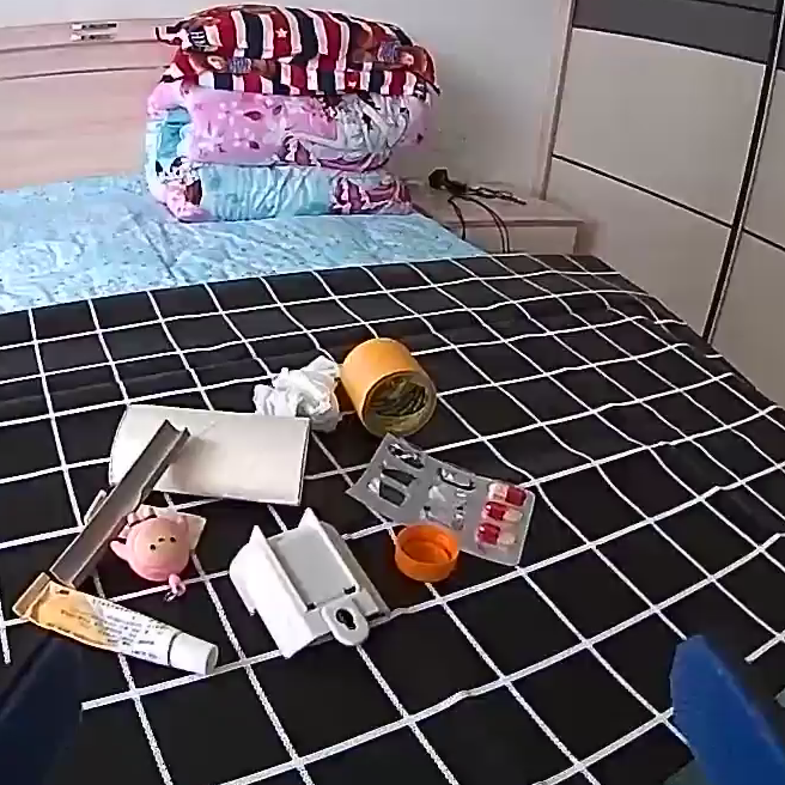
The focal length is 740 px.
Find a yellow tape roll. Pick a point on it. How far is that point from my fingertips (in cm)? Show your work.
Where the fingertips would meet: at (378, 624), depth: about 13.1 cm
Yellow tape roll: at (389, 383), depth: about 43.4 cm
Ahead = object depth - fingertip depth = 43.4 - 13.1 = 30.3 cm
Right of the fingertips: about 0.6 cm
Down from the fingertips: about -6.4 cm
Distance = sqrt(ahead^2 + right^2 + down^2) = sqrt(30.3^2 + 0.6^2 + (-6.4)^2) = 31.0 cm
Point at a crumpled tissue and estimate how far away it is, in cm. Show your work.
Location: (299, 389)
Edges: (253, 396), (335, 392)
Apparent size = sqrt((335 - 253)^2 + (396 - 392)^2) = 82 px
Real size: about 4.7 cm
Distance from the camera = focal length * real size / apparent size = 740 * 4.7 / 82 = 42.4 cm
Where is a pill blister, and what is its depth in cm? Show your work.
Location: (443, 497)
Edges: (364, 469), (527, 532)
Apparent size = sqrt((527 - 364)^2 + (532 - 469)^2) = 175 px
Real size: about 9.2 cm
Distance from the camera = focal length * real size / apparent size = 740 * 9.2 / 175 = 38.9 cm
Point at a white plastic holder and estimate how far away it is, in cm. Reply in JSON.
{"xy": [311, 584], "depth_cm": 30.6}
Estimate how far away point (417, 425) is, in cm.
43.8
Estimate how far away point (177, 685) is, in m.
0.274
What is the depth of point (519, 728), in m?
0.275
